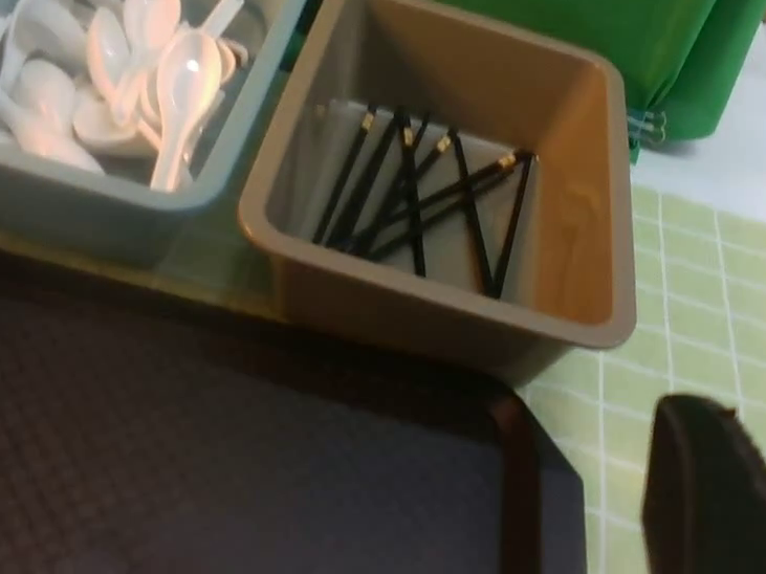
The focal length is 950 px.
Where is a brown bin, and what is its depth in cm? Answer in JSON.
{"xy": [445, 312], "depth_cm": 51.5}
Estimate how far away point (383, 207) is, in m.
0.672
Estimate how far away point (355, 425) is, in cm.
53.5
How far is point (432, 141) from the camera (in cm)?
74.2
